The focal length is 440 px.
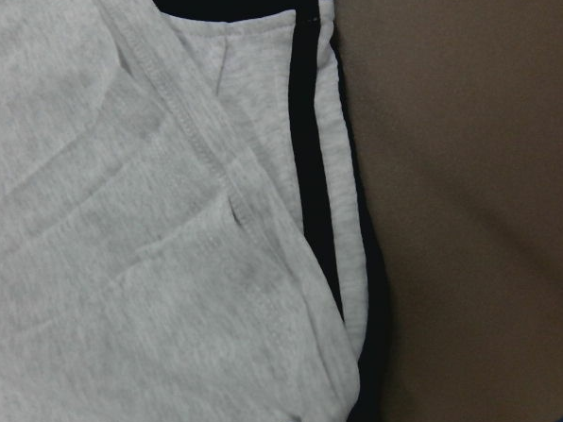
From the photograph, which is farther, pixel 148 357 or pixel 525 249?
pixel 148 357

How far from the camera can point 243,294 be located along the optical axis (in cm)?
18.2

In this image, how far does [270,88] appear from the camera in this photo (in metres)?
0.192

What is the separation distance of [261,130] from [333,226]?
5.2cm

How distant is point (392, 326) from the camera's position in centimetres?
17.1

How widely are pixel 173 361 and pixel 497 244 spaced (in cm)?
13.9

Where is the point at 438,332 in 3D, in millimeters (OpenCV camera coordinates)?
(60, 47, 167)

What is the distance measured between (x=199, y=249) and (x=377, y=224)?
0.076 metres

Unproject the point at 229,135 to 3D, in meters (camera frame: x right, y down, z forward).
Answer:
(-0.023, -0.033, 0.192)

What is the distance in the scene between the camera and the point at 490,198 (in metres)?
0.169

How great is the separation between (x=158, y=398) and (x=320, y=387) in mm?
71

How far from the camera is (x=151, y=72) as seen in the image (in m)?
0.205

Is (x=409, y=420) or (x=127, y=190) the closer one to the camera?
(x=409, y=420)

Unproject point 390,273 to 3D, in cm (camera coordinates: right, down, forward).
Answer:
(4.3, 2.5, 17.4)

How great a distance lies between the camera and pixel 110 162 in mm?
204

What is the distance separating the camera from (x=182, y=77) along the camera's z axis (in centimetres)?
20.0

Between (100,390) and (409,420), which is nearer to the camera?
(409,420)

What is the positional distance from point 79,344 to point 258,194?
10.5cm

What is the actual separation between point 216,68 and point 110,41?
0.057 metres

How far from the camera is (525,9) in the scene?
175 mm

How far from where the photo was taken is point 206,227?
0.621 ft
